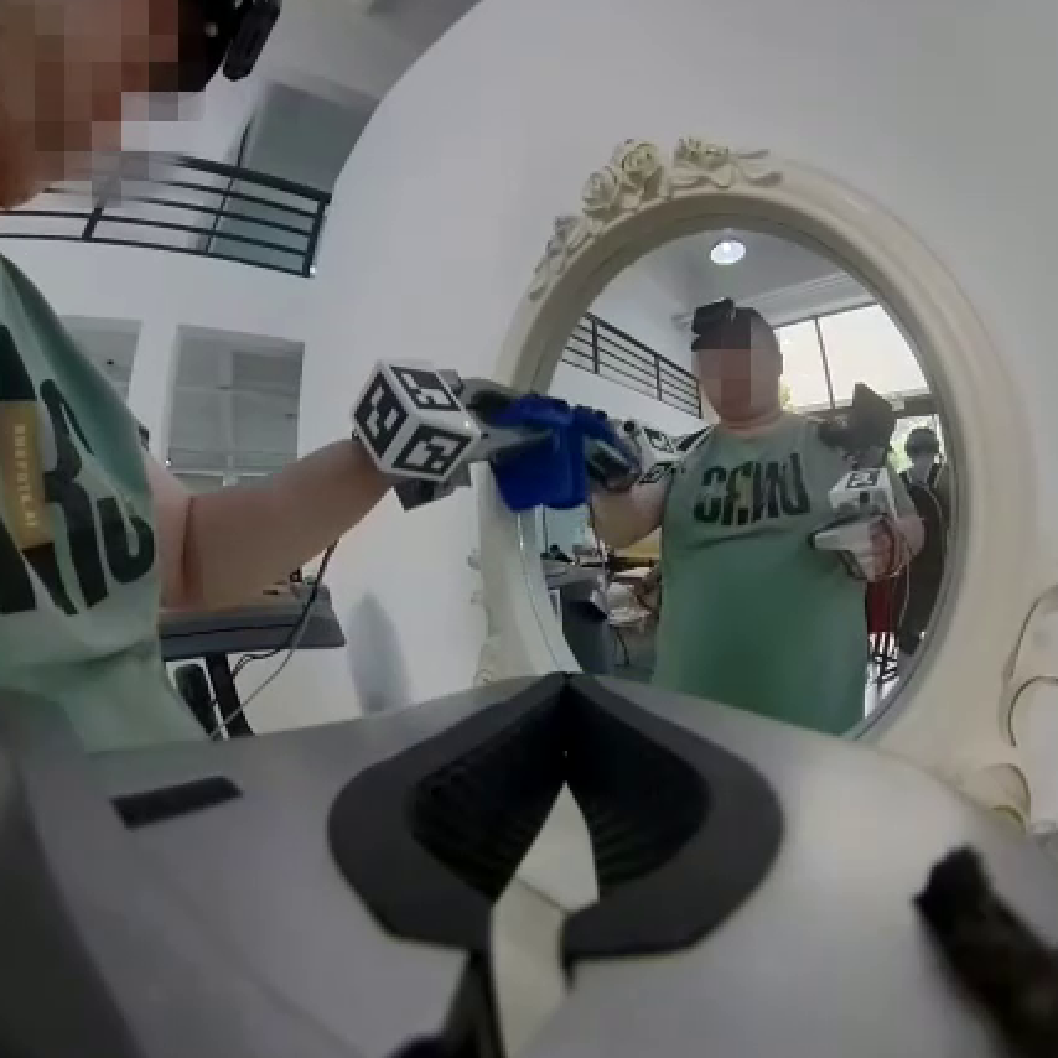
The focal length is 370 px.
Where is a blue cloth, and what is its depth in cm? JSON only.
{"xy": [546, 474], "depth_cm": 39.5}
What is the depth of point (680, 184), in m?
0.280
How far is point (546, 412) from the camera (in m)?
0.382
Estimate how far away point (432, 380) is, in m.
0.300
